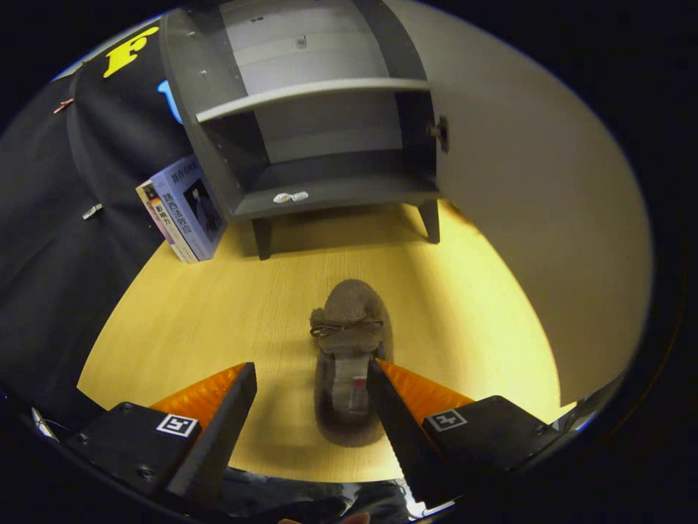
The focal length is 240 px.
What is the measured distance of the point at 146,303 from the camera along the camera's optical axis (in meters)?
0.386

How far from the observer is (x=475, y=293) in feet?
1.080

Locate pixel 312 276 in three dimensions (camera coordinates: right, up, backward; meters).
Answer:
(-0.062, -0.028, -0.404)

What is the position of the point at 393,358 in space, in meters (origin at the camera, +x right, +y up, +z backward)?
(0.058, -0.131, -0.263)

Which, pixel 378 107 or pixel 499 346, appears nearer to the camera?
pixel 499 346

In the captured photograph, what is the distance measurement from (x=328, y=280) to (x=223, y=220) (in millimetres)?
385

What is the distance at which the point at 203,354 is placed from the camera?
0.283m

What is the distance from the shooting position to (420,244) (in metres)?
0.441

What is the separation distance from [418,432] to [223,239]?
61.5cm

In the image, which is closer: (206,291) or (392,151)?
(206,291)

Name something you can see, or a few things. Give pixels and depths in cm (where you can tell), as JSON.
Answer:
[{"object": "grey shoe cabinet", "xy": [311, 196], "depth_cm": 36.3}, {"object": "brown fuzzy slipper", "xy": [348, 342]}]

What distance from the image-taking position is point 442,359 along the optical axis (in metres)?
0.254

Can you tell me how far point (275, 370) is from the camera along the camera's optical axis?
0.261m

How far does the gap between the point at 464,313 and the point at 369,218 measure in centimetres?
33.3

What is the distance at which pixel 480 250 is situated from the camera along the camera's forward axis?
0.406 meters

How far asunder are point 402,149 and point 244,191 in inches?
16.15

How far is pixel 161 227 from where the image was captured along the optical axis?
15.40 inches

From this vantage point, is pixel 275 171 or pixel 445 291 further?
pixel 275 171
